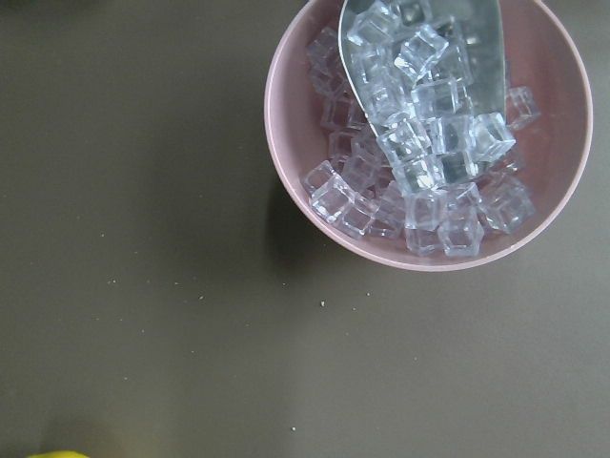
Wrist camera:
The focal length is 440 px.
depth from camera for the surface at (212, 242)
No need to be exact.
About 36 cm
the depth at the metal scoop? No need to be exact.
About 28 cm
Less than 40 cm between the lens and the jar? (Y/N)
Not visible
